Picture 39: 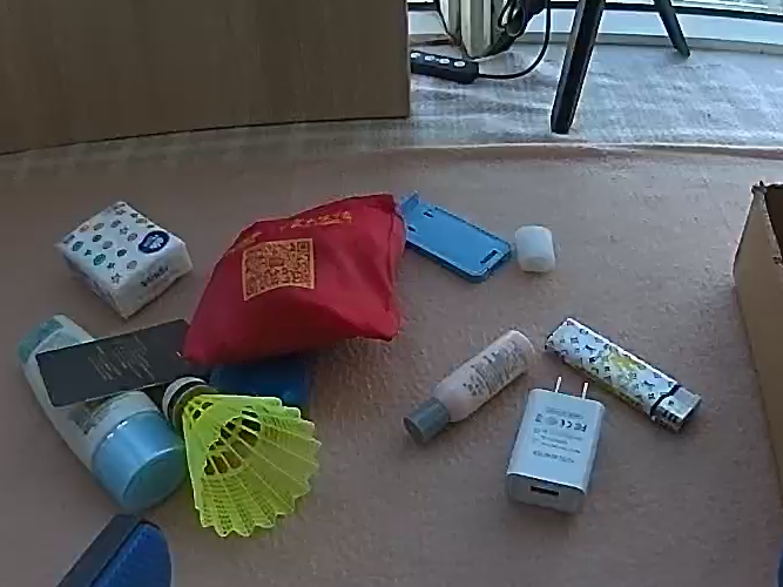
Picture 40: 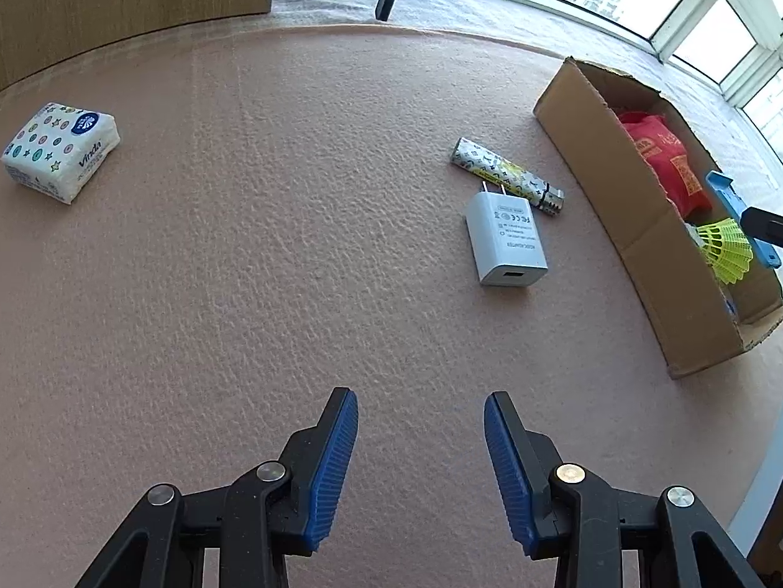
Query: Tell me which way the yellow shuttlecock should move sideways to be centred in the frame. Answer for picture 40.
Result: left
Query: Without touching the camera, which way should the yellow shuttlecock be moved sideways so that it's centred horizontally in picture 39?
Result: right
